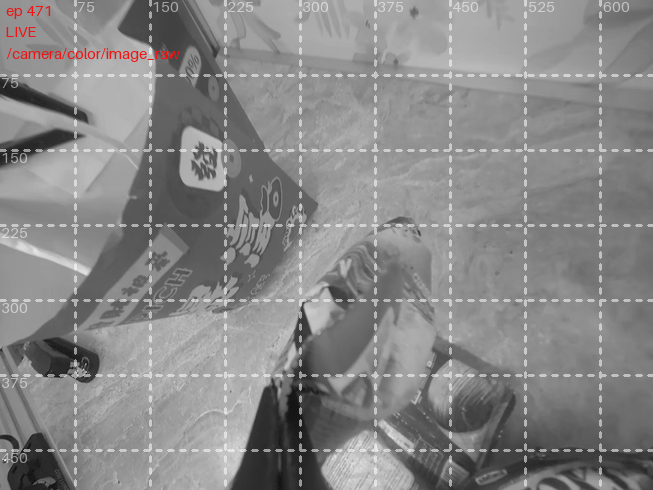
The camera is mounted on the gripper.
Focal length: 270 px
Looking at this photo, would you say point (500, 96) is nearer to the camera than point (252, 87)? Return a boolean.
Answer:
True
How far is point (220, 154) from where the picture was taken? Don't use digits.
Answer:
Eighteen centimetres.
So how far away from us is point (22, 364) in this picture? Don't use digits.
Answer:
Forty-two centimetres.
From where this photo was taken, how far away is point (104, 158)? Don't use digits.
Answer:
Twenty centimetres.
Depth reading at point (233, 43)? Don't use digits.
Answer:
Fifty-seven centimetres.
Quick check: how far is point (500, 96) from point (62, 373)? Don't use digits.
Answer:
Sixty-nine centimetres.
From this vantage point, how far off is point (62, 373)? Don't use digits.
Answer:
Thirty-four centimetres.
